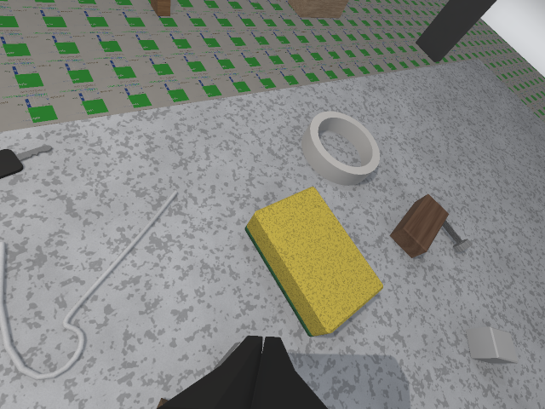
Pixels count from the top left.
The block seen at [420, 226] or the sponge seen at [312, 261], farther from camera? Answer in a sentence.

Comparing how far the block seen at [420, 226] and the sponge seen at [312, 261] are from the camera, the farther is the block.

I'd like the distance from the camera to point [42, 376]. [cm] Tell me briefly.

From the lens, point [42, 376] is about 17.0cm away.

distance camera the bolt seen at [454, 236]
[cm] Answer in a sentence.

From the lens, the bolt seen at [454, 236] is about 34.8cm away.

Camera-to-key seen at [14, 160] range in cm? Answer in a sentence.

The key seen at [14, 160] lies at roughly 22.2cm from the camera.

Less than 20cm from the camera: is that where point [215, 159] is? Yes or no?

No.

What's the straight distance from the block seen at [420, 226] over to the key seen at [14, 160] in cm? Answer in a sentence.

The distance of the block seen at [420, 226] from the key seen at [14, 160] is about 38.6cm.

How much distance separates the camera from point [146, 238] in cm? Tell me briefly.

Point [146, 238] has a depth from the camera of 23.2cm.

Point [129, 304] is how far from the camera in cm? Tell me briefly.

The estimated depth of point [129, 304] from the camera is 20.6cm.

